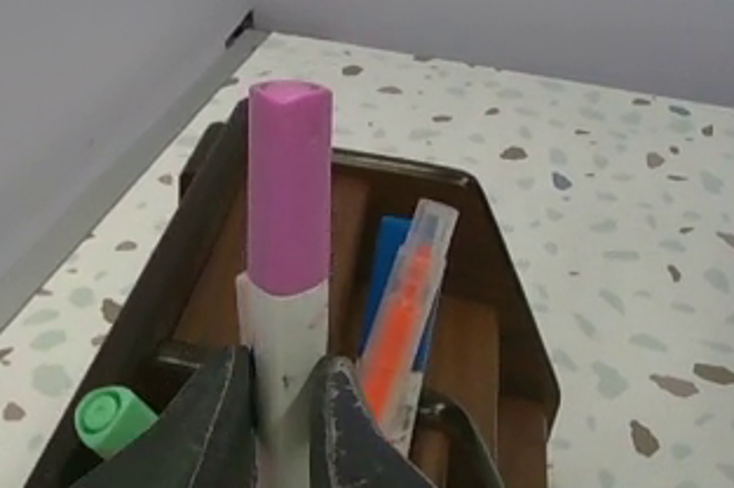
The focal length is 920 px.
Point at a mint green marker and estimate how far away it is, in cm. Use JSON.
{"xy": [113, 414], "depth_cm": 16.7}
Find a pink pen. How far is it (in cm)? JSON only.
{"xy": [284, 285], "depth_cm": 13.8}
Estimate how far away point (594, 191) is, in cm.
54.0
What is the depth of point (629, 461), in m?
0.368
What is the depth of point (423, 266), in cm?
18.0
